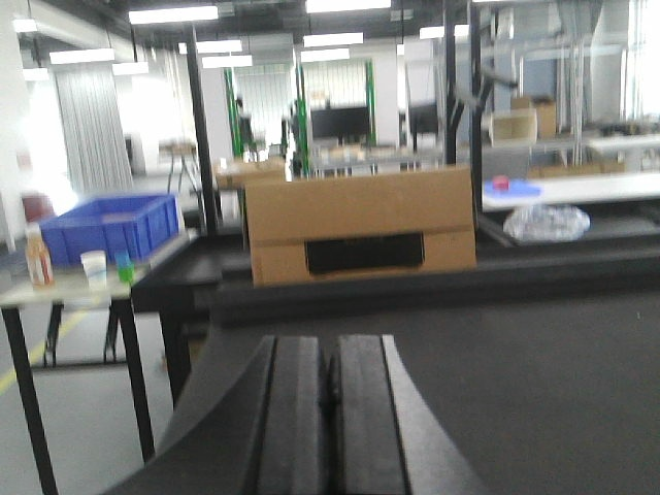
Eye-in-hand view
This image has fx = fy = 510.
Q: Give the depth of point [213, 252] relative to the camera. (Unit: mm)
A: 1773
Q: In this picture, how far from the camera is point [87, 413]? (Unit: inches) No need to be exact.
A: 83
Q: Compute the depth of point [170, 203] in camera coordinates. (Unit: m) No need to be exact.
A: 1.81
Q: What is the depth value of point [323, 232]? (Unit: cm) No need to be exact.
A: 101
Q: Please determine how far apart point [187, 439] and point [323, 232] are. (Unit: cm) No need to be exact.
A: 93
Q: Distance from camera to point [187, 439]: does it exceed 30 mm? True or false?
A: True.
